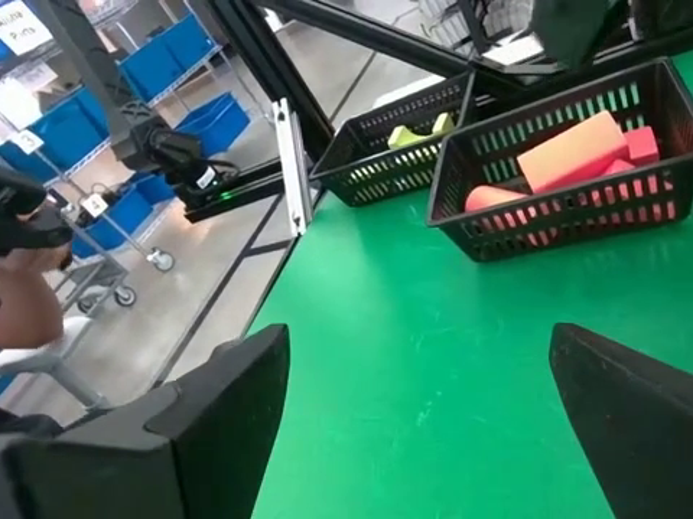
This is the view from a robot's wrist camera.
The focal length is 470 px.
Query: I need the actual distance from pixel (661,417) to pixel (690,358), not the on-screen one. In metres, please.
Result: About 0.163 m, straight-line.
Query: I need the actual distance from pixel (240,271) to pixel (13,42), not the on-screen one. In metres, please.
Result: About 1.523 m, straight-line.
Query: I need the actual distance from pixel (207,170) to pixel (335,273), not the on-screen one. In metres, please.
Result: About 0.359 m, straight-line.
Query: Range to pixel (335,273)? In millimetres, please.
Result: 392 mm or so.
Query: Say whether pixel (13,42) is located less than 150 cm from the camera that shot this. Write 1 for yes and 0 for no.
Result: 0
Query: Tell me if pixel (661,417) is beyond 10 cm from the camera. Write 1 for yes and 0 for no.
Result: 0
